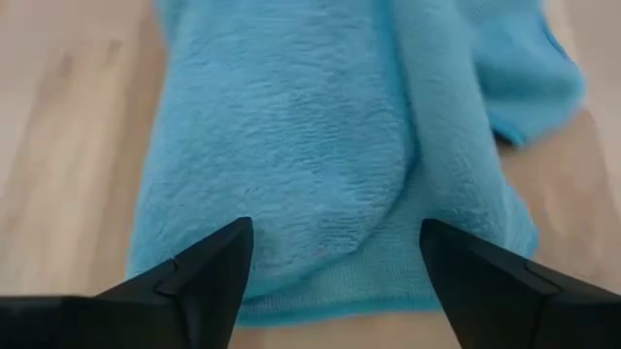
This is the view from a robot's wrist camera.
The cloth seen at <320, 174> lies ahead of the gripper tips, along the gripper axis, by 1.8 cm.
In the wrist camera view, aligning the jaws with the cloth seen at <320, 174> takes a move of 0.7 cm left and 1.5 cm up.
